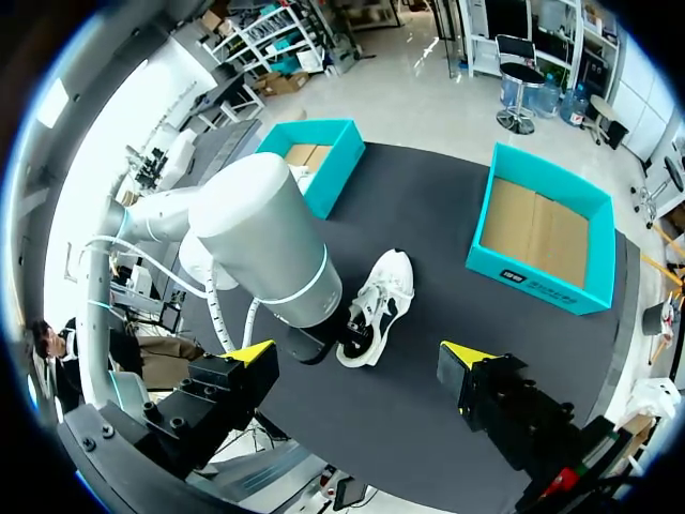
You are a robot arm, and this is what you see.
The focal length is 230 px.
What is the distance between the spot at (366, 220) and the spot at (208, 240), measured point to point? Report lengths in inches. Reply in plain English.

The actual distance between the spot at (366, 220) and the spot at (208, 240) is close to 20.4 inches.

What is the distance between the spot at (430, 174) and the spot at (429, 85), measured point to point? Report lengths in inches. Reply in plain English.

The actual distance between the spot at (430, 174) and the spot at (429, 85) is close to 84.0 inches.

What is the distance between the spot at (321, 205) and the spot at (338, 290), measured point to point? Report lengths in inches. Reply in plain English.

The actual distance between the spot at (321, 205) and the spot at (338, 290) is close to 16.3 inches.

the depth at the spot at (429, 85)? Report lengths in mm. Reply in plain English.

Measured from the camera, the spot at (429, 85) is 1795 millimeters away.

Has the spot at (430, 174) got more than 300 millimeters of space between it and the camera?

Yes

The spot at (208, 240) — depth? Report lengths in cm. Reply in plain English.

From the lens, the spot at (208, 240) is about 13.8 centimeters away.

